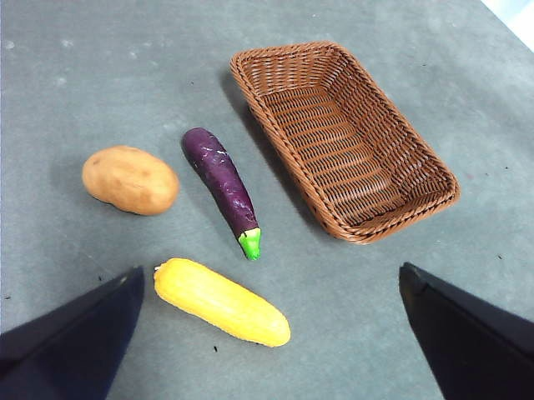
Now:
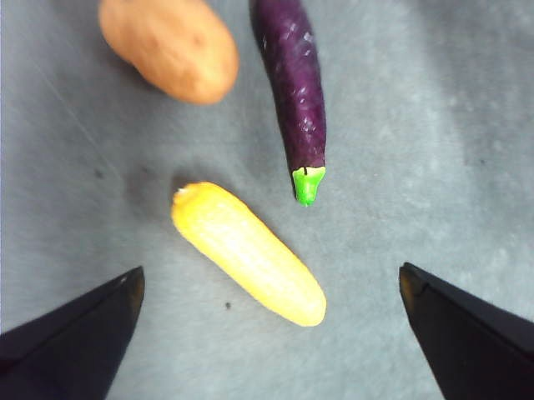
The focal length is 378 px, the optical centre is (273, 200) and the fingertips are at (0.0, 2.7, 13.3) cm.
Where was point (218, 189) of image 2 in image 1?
[182, 260]
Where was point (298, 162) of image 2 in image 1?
[238, 230]
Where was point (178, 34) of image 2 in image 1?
[132, 172]
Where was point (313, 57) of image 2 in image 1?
[228, 162]
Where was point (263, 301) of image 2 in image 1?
[238, 333]
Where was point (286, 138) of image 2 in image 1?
[227, 219]
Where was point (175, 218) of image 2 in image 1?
[156, 288]
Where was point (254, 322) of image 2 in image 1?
[240, 357]
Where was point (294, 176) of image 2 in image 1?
[240, 241]
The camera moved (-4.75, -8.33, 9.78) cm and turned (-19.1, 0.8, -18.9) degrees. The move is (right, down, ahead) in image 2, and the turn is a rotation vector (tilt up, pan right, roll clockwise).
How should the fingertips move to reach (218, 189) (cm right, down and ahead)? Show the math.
In image 1: (182, 260)
Lens distortion: small
Without the rotation = (182, 260) rotated by (19.1, -0.8, 18.9) degrees = (181, 100)
Parallax in y = 100 - 189 = -89 px
Pixels from centre = 100 - 200 = -100 px
Depth = (focal length * move down - pixels from centre * move ahead) / parallax = (378 * (-8.33) - (-100) * 9.78) / (-89) = (-3148.74 - (-978)) / (-89) = -2170.74 / (-89) = 24.4 cm
Right of the camera = (x - centre x) * depth / focal length = (218 - 273) * 24.4 / 378 = -3.6 cm
Down from the camera = (y - centre y) * depth / focal length = (189 - 200) * 24.4 / 378 = -0.7 cm
From the fingertips = (right, down, depth) - fingertips = (-3.6, -0.7, 24.4) - (0.0, 2.7, 13.3) = (-3.6, -3.4, 11.1) cm
Would the fingertips close on that exact spot? no
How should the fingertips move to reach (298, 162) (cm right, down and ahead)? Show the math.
In image 1: (238, 230)
Lens distortion: small
Without the rotation = (238, 230) rotated by (19.1, -0.8, 18.9) degrees = (245, 89)
Parallax in y = 89 - 162 = -73 px
Pixels from centre = 89 - 200 = -111 px
Depth = (focal length * move down - pixels from centre * move ahead) / parallax = (378 * (-8.33) - (-111) * 9.78) / (-73) = (-3148.74 - (-1085.58)) / (-73) = -2063.16 / (-73) = 28.3 cm
Right of the camera = (x - centre x) * depth / focal length = (298 - 273) * 28.3 / 378 = 1.9 cm
Down from the camera = (y - centre y) * depth / focal length = (162 - 200) * 28.3 / 378 = -2.8 cm
From the fingertips = (right, down, depth) - fingertips = (1.9, -2.8, 28.3) - (0.0, 2.7, 13.3) = (1.9, -5.5, 15.0) cm
Would the fingertips close on that exact spot? no
